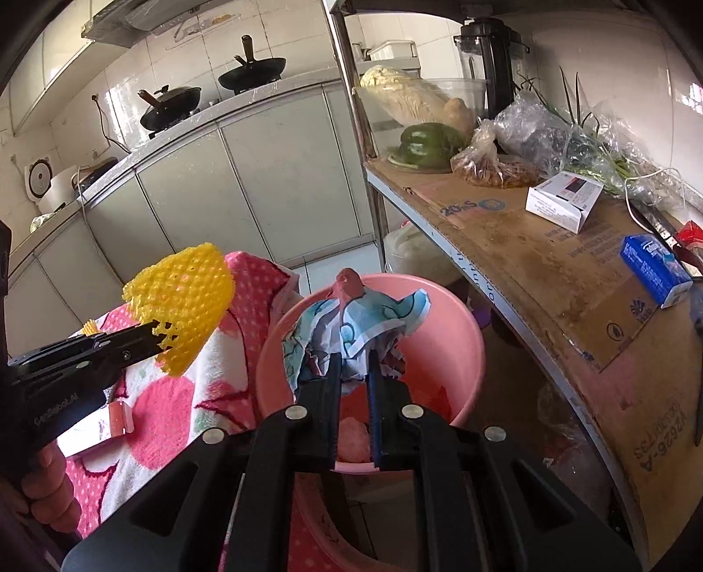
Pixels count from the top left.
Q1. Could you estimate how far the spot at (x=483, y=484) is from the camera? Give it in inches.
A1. Roughly 2.1 in from the viewpoint.

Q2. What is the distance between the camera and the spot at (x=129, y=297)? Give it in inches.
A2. Somewhere near 4.2 in.

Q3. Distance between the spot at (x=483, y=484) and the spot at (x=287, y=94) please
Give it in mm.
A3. Somewhere around 1035 mm.

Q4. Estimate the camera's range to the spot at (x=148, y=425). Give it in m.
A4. Approximately 0.184 m.

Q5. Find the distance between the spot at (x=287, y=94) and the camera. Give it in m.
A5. I'd say 0.739 m.

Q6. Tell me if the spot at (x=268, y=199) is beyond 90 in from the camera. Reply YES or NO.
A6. NO

